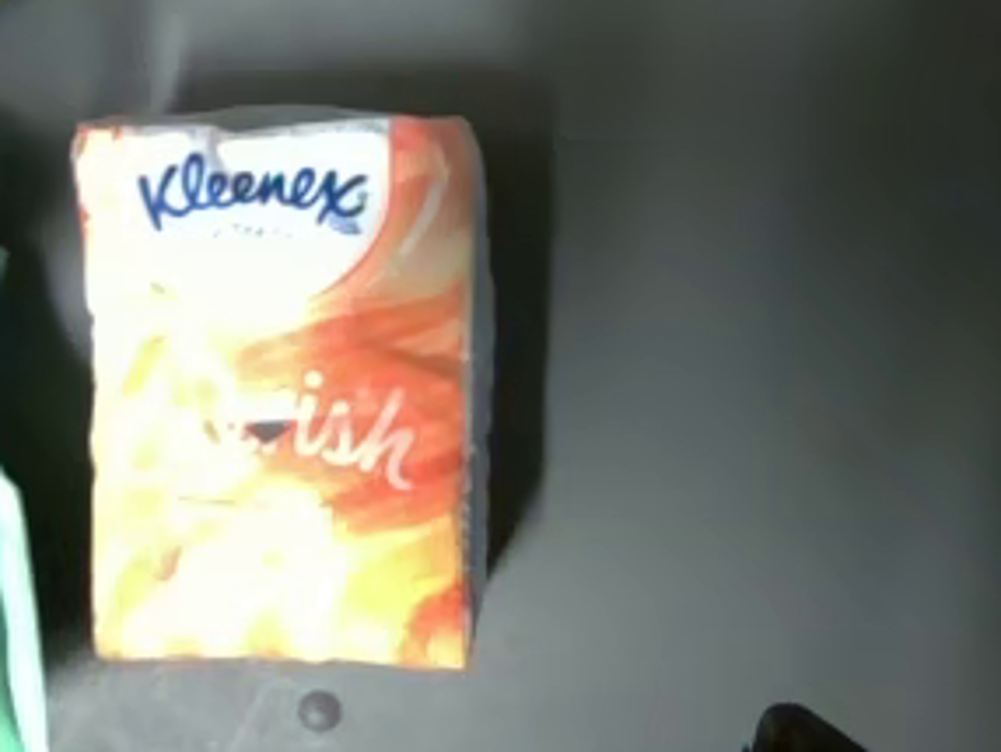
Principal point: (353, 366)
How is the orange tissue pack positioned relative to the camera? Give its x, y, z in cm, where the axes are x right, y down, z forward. (-1.0, -1.9, 14.9)
